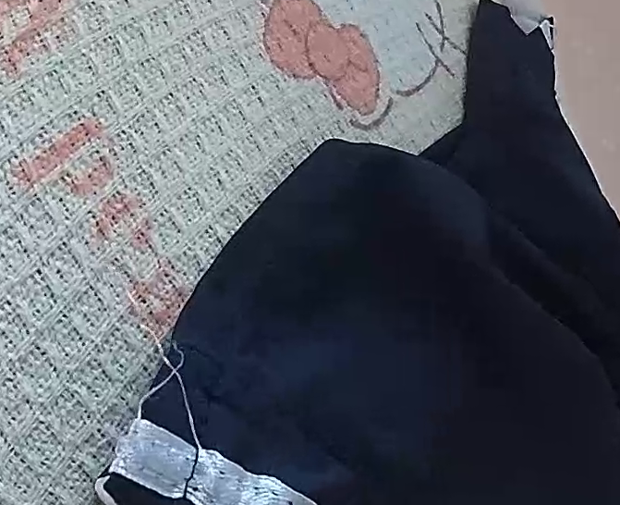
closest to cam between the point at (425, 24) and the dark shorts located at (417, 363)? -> The dark shorts located at (417, 363).
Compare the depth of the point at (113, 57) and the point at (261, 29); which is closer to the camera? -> The point at (113, 57).
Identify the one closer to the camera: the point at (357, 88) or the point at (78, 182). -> The point at (78, 182).
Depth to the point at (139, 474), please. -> Roughly 94 millimetres.
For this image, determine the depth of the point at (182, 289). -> Roughly 117 millimetres.
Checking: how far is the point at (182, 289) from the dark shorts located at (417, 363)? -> Roughly 59 millimetres.
